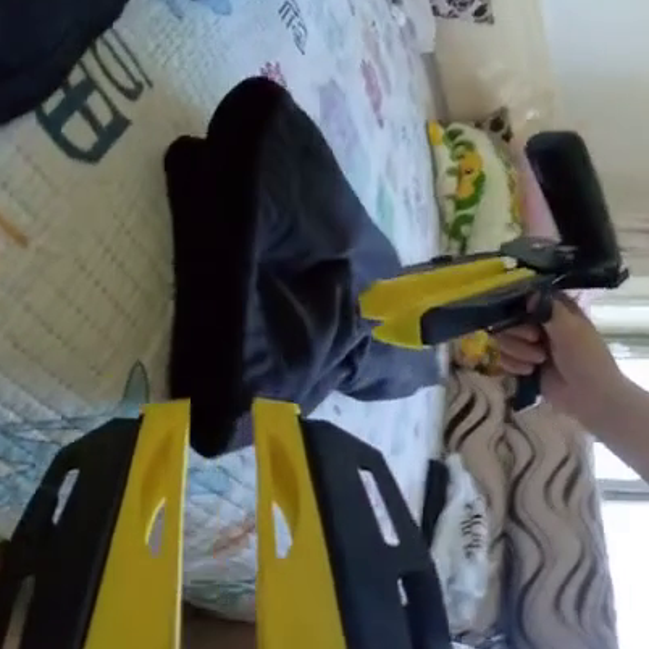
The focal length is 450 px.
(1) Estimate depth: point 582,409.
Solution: about 11.6 in
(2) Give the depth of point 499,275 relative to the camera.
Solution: about 10.3 in
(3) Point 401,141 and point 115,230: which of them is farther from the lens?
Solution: point 401,141
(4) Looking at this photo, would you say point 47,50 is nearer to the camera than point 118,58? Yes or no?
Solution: yes
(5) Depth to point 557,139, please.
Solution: about 10.3 in
